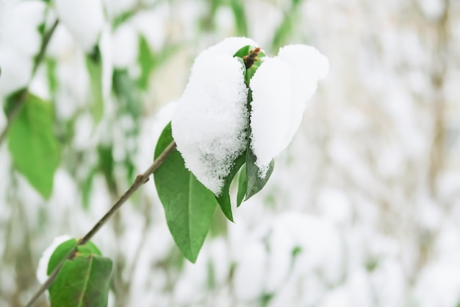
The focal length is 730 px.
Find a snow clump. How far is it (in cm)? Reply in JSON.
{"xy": [212, 114], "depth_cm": 24.2}
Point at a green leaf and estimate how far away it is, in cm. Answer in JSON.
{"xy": [183, 199], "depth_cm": 28.0}
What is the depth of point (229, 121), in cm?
24.0
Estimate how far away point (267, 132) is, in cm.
23.3
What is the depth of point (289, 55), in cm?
26.0
